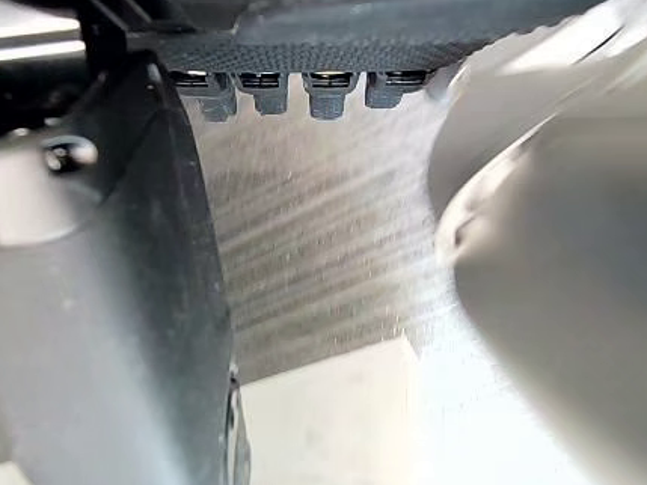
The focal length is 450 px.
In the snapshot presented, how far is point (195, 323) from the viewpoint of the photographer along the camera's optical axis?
0.217 feet

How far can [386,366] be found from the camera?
28.11 inches

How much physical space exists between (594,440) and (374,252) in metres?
0.581

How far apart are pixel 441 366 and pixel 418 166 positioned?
343mm

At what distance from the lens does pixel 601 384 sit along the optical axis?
140 millimetres

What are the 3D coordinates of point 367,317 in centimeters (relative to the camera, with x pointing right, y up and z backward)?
(7.0, -12.1, -77.3)

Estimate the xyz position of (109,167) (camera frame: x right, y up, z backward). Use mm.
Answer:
(-23, 8, -47)

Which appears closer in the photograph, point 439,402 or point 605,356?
point 605,356

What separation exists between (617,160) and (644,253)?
3.8 centimetres

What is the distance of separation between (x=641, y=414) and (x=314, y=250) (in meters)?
0.615

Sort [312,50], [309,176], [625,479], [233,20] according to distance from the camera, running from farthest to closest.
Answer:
1. [309,176]
2. [625,479]
3. [312,50]
4. [233,20]

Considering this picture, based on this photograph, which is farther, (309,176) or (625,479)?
(309,176)

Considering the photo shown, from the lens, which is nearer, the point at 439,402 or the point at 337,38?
the point at 337,38

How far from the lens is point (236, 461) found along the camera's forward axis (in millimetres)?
85

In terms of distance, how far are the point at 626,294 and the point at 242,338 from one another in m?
0.746

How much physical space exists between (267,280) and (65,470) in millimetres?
716

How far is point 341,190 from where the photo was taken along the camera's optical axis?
687 mm

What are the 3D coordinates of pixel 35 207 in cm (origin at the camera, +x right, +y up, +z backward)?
(-2.8, 0.3, -4.3)

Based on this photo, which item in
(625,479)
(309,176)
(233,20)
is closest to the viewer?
(233,20)

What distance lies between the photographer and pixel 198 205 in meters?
0.069

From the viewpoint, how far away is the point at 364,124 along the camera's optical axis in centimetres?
63.9

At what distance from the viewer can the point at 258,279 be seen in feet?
2.542

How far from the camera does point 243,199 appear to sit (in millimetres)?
718
